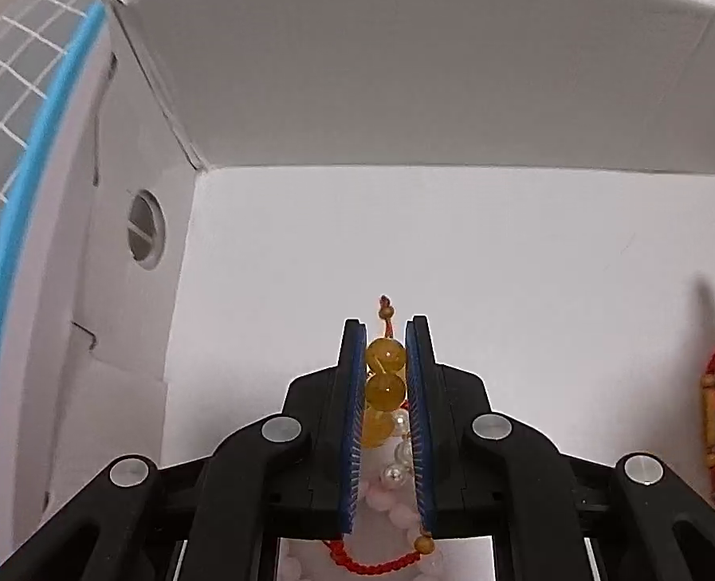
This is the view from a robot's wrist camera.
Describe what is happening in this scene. A black two-jawed gripper is reaching down into an open white box and closing around a piece of beaded jewelry. The jewelry has amber-yellow, clear and pale pink beads with red cord. Another item is partly visible at the right edge, and a pale grid pattern shows outside the box at the upper left.
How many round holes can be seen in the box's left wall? One
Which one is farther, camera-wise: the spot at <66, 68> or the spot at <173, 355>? the spot at <173, 355>
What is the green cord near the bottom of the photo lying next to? The cord is red, not green; it lies beside pale pink beads.
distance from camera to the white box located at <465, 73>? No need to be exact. 18 cm
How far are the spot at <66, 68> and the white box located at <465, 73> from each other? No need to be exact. 15 cm
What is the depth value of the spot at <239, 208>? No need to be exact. 24 cm
